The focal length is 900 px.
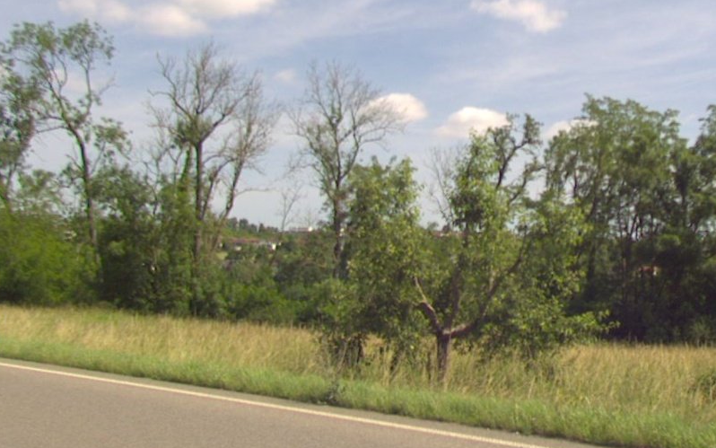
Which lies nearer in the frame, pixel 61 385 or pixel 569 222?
pixel 61 385

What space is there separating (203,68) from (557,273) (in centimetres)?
4384

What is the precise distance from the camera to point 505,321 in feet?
50.1

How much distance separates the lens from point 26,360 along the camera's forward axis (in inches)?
430

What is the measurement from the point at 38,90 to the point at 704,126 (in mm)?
51398

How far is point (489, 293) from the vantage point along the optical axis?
58.2 ft

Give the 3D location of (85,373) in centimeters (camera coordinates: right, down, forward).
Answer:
(-377, 205, 1308)

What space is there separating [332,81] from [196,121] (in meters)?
8.66

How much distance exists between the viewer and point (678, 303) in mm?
53356

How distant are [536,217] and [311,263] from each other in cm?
4236

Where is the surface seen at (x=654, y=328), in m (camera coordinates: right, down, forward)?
(17.79, 6.04, 51.79)

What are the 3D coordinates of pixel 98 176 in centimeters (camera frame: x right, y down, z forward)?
(-1735, -308, 6356)

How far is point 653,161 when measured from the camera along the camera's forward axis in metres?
50.3

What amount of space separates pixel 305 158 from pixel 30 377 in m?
46.9

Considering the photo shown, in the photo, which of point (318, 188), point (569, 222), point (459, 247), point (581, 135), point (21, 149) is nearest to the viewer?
point (569, 222)

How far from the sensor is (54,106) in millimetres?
61701

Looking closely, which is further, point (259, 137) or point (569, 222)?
point (259, 137)

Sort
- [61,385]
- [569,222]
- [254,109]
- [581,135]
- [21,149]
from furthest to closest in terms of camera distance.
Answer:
[21,149], [254,109], [581,135], [569,222], [61,385]

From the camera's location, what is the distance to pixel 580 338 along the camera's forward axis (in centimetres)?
1494

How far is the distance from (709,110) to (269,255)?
30594 millimetres

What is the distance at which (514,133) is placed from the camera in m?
61.1

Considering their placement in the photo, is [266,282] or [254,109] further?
[254,109]

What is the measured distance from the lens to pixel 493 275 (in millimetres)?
15869
